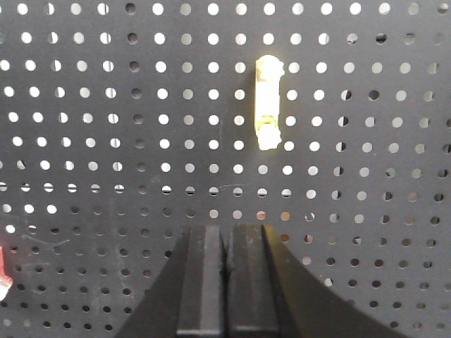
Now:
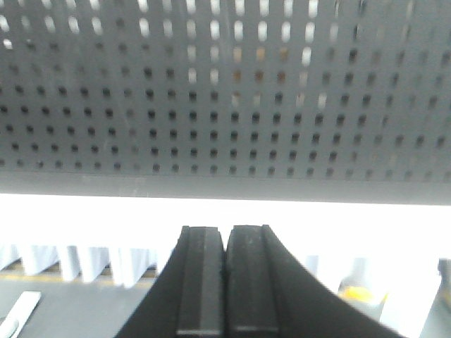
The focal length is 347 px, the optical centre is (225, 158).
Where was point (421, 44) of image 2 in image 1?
[425, 321]
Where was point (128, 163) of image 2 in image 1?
out of view
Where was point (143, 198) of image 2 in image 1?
out of view
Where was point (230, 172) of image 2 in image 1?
out of view
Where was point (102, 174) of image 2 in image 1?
out of view
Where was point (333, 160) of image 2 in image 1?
out of view
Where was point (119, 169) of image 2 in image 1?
out of view
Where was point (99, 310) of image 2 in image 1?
out of view
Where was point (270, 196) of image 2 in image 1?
out of view
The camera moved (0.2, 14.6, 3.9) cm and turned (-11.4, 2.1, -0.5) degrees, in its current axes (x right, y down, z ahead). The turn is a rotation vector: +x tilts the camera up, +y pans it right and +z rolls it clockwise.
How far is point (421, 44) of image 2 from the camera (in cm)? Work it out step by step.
Same point in image 1: (425, 321)
Lens distortion: small
With the camera's turn undone = (425, 321) rotated by (11.4, -2.1, 0.5) degrees = (395, 242)
Disparity in y = 242 - 44 = 198 px
Pixels from centre = 242 - 158 = 84 px
Depth = (focal length * move down - pixels from centre * move ahead) / disparity = (347 * 14.6 - 84 * 3.9) / 198 = (5066.2 - 327.6) / 198 = 4738.6 / 198 = 23.9 cm
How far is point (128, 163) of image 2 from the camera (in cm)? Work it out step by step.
Same point in image 1: out of view, so can't triangulate
Depth: about 28.7 cm
